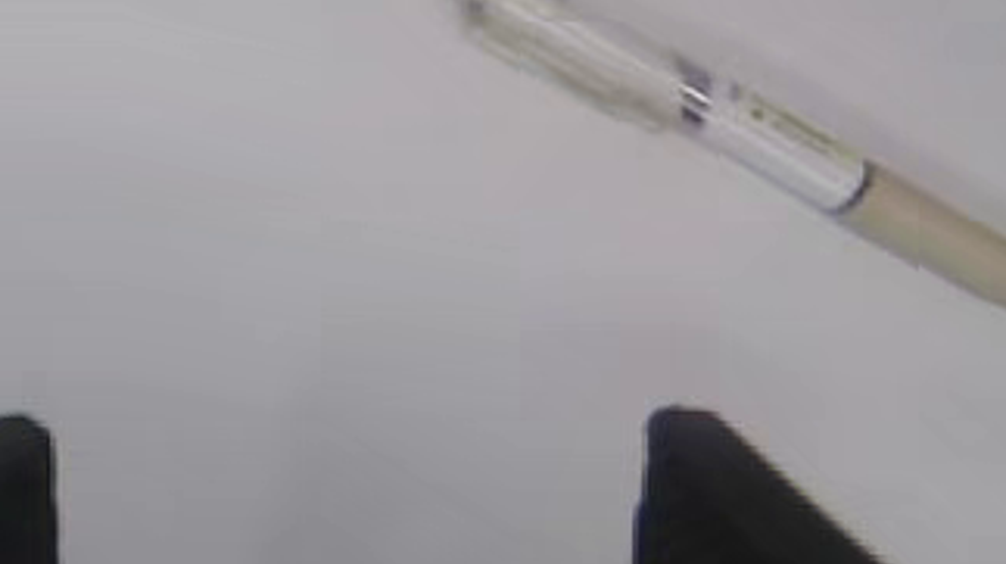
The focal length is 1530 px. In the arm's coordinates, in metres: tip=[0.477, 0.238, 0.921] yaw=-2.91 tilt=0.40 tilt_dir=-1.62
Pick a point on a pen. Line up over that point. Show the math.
Pen: at (518, 17)
Where the gripper would land: (238, 309)
Gap right in the picture: about 0.049 m
Gap up in the picture: about 0.053 m
Picture right, in the arm's axes = (cos(yaw), sin(yaw)) = (cos(-2.91), sin(-2.91)) = (-0.973, -0.230)
Picture up, in the arm's axes = (-sin(yaw), cos(yaw)) = (0.230, -0.973)
Move = gap right * picture right + gap up * picture up = 0.049 * (-0.973, -0.230) + 0.053 * (0.230, -0.973) = (-0.035, -0.063) m
New position = tip + move = (0.477, 0.238) + (-0.035, -0.063) = (0.442, 0.175) m
Length of the move = sqrt((-0.035)^2 + (-0.063)^2) = 0.072 m
Lined up before moving (within 0.02 m)? 0.072 >= 0.02, so no
